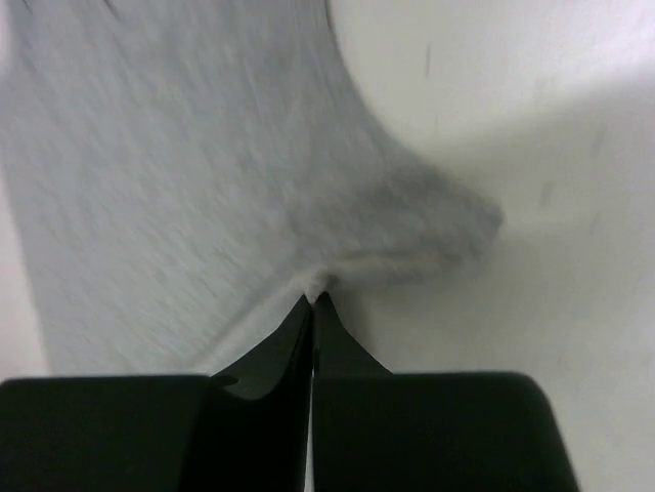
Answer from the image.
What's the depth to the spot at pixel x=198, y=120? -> Its depth is about 7.1 in.
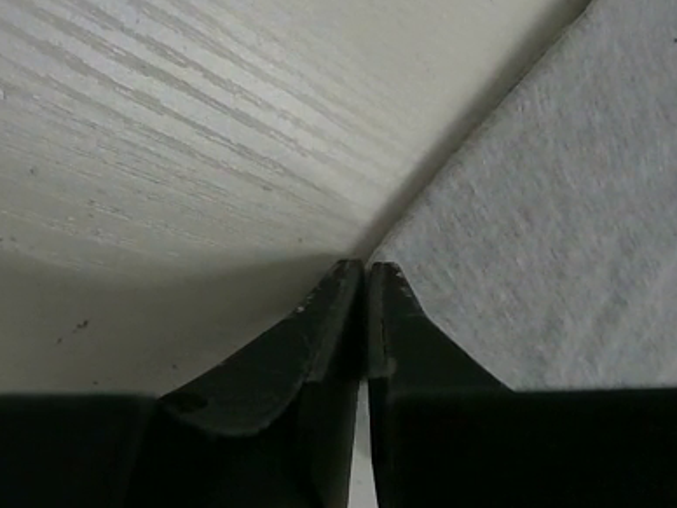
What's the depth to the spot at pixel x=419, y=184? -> Its depth is about 6.2 in.
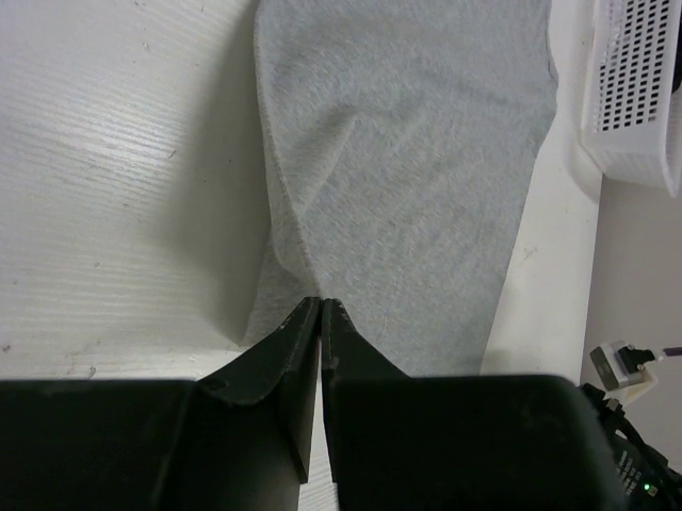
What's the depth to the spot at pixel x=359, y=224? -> Its depth is about 11.2 in.
